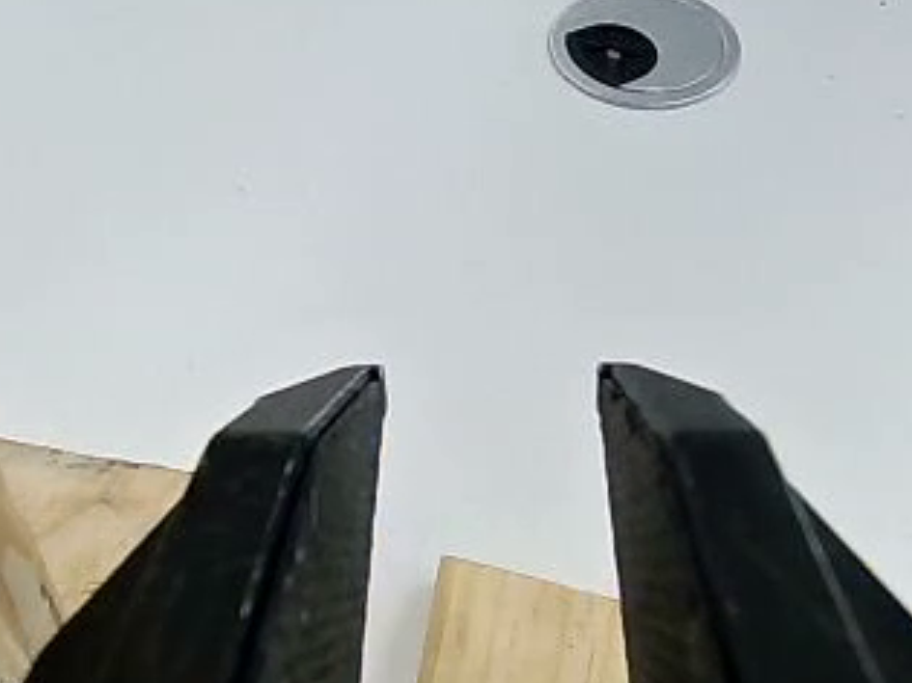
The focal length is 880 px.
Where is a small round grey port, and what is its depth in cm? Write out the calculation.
Position in the image: (635, 44)
Opposite edges: (551, 47), (736, 47)
Apparent size = 736 - 551 = 185 px
Physical size ≈ 5.8 cm
Depth = focal length * physical size / apparent size = 880 * 5.8 / 185 = 27.6 cm
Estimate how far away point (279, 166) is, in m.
0.246
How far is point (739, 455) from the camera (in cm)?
6.9
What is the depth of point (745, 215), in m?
0.236
